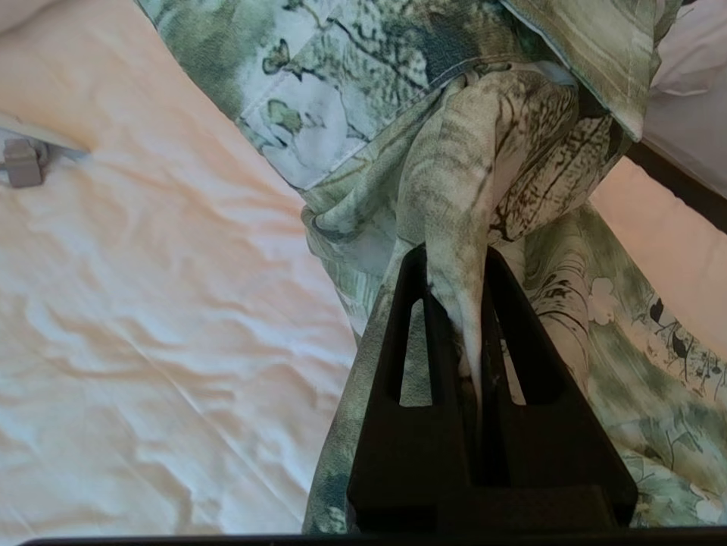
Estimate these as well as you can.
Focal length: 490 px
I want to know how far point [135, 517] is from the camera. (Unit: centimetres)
Around 37.6 cm.
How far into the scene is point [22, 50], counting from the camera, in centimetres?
The depth is 62.0 cm.
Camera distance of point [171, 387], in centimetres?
About 43.2 cm.
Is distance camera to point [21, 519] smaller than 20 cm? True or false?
False
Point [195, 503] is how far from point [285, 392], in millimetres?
107 mm
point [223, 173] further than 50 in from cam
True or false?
False
